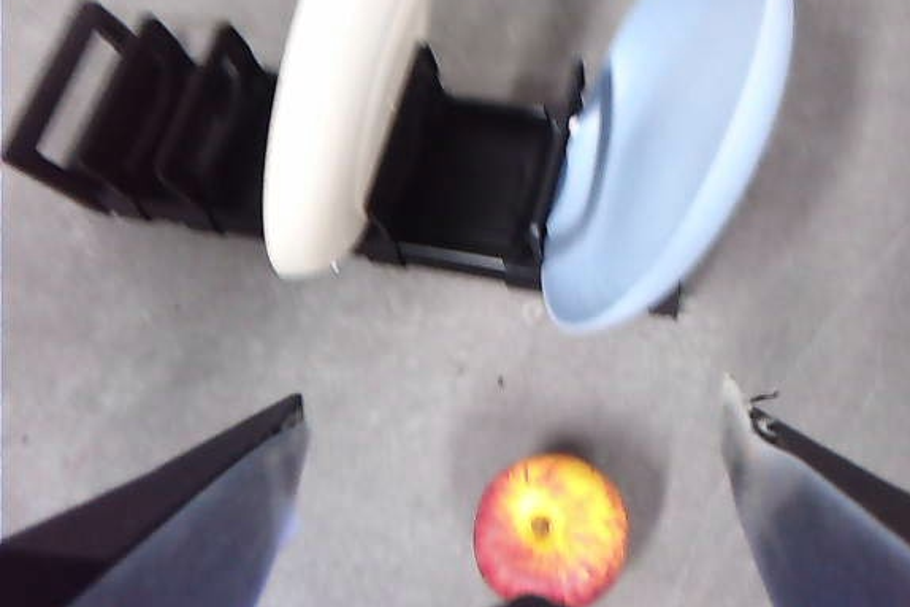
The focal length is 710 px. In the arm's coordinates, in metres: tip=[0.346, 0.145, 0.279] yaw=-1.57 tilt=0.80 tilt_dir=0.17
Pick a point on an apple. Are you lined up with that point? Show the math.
Apple: pixel (550, 528)
Where the gripper would land if it went straight down: (590, 515)
Gap right in the picture ≈ -0.018 m
Gap up in the picture ≈ -0.005 m
Picture right, in the arm's axes = (cos(yaw), sin(yaw)) = (cos(-1.57), sin(-1.57)) = (0.001, -1.000)
Picture up, in the arm's axes = (-sin(yaw), cos(yaw)) = (1.000, 0.001)
Move = gap right · picture right + gap up · picture up = -0.018 · (0.001, -1.000) + (-0.005) · (1.000, 0.001) = (-0.005, 0.018) m
Target = tip + move = (0.346, 0.145) + (-0.005, 0.018) = (0.341, 0.163) m
Length of the move = √((-0.005)² + 0.018²) = 0.019 m
Lined up (within 0.02 m)? 0.019 < 0.02, so yes
